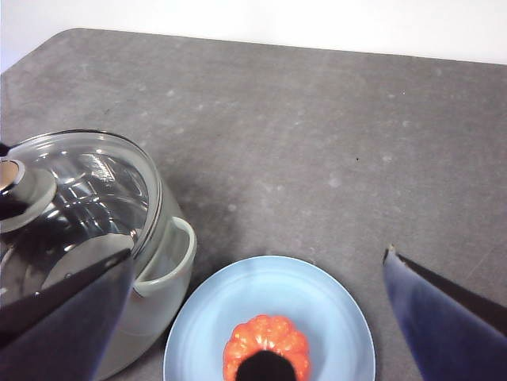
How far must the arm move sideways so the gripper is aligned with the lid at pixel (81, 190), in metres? Roughly 0.210 m to the left.
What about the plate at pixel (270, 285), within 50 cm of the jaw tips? yes
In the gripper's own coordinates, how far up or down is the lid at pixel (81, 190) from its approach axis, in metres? The up/down move of the end effector in its own frame that lines it up with the lid at pixel (81, 190) is 0.083 m down.
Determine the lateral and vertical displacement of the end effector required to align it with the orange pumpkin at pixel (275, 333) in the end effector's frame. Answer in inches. Move 0.5 in to the right and 6.3 in down.
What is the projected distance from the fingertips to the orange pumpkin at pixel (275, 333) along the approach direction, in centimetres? Looks like 13.3 cm.
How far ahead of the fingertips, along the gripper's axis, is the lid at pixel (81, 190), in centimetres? Around 28.0 cm to go.
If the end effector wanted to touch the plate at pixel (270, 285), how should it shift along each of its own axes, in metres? The hand-frame displacement from the fingertips to the plate at pixel (270, 285) is 0.013 m to the right, 0.174 m down and 0.220 m forward.
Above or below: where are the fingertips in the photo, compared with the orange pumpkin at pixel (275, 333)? In the photo, the fingertips are above the orange pumpkin at pixel (275, 333).
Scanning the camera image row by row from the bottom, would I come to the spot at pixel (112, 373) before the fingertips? Yes.
